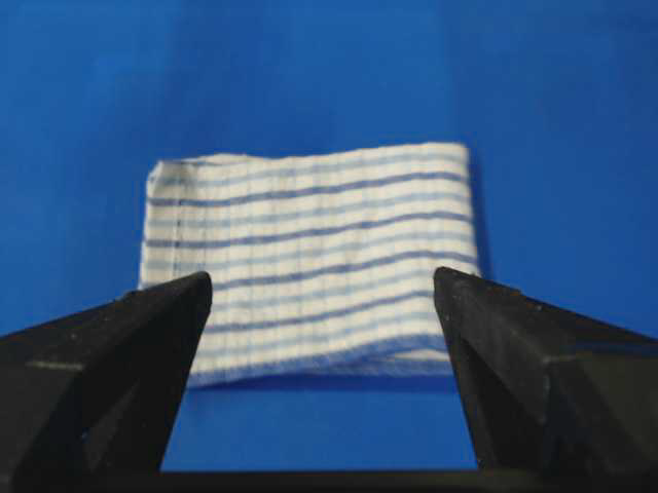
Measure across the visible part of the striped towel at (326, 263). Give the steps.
True size: about 17.4 cm
Edges: (141, 273), (475, 256)
Size in the image = sqrt((475 - 141)^2 + (273 - 256)^2) = 334 px
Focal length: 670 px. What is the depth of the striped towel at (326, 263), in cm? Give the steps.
Distance from the camera = focal length * true size / size in the image = 670 * 17.4 / 334 = 34.9 cm
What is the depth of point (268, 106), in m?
0.428
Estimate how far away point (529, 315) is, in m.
0.110
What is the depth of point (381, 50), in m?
0.447
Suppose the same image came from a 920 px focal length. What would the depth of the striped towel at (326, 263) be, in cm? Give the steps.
Distance from the camera = focal length * true size / size in the image = 920 * 17.4 / 334 = 47.9 cm
